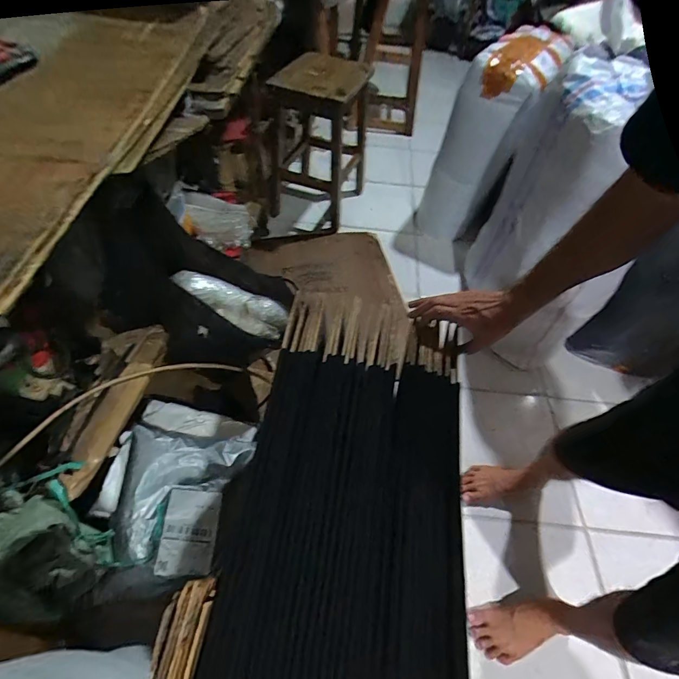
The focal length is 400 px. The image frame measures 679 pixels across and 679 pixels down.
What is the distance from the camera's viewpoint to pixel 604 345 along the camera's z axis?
4.400ft

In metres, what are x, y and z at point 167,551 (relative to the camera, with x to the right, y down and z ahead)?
(-0.324, 0.401, 0.758)

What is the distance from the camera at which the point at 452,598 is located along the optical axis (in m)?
0.454

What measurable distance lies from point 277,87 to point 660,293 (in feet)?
4.587

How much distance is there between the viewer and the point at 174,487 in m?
0.797

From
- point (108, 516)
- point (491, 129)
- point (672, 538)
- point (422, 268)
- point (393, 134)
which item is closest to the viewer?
point (108, 516)

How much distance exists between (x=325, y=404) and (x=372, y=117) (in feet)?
8.382

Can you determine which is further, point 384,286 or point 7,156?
point 384,286

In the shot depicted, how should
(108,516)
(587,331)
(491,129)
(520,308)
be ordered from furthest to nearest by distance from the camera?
(491,129) > (587,331) > (108,516) > (520,308)

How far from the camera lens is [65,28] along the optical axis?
0.553 metres

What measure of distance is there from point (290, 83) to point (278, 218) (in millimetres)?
539

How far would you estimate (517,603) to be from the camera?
0.921 metres

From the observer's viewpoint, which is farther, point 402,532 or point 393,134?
point 393,134

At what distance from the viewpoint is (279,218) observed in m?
1.816

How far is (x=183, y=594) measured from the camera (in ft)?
1.343

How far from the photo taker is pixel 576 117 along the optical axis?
1017 mm

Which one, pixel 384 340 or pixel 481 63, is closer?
pixel 384 340

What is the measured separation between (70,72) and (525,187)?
116.5cm

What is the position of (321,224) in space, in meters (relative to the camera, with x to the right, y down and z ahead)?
(-0.079, -0.516, 1.796)

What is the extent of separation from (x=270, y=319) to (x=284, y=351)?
0.297 meters

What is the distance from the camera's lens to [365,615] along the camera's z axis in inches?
17.17

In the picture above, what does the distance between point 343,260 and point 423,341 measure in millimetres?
1066

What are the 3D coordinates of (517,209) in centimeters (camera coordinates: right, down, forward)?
(56.2, -41.0, 126.6)
